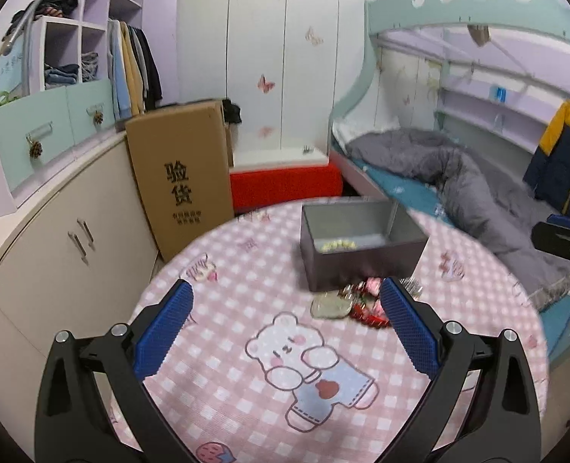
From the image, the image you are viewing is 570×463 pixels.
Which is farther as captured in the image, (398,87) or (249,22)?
(398,87)

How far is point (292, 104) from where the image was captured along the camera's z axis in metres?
1.52

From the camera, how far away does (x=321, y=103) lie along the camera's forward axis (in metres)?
1.55

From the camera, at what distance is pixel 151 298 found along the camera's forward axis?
25.2 cm

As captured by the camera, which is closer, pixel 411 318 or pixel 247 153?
pixel 411 318

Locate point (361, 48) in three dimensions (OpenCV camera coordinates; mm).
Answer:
(581, -1370, 1310)

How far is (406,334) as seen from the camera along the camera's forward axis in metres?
0.08

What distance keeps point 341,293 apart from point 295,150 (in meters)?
1.54

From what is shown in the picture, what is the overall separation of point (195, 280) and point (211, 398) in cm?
15.3

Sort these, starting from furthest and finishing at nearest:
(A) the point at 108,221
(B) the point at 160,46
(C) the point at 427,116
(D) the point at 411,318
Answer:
(C) the point at 427,116, (B) the point at 160,46, (A) the point at 108,221, (D) the point at 411,318

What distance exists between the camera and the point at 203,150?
3.046 feet

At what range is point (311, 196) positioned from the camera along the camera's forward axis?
5.233 feet

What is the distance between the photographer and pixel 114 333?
62 millimetres

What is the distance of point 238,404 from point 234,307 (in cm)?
11.3

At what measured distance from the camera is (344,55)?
4.404ft

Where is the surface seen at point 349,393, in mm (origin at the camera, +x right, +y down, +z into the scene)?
(57, 148, 171)

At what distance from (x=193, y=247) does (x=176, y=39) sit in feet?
5.24

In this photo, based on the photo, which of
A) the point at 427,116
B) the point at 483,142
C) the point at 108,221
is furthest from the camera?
the point at 427,116

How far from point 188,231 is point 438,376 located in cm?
123.2

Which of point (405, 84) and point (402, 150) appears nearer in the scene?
point (402, 150)

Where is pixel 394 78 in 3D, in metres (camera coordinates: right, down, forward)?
(0.905, -1.243, 1.485)

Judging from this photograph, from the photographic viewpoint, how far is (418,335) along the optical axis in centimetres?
7.0

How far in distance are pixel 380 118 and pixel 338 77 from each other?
509mm
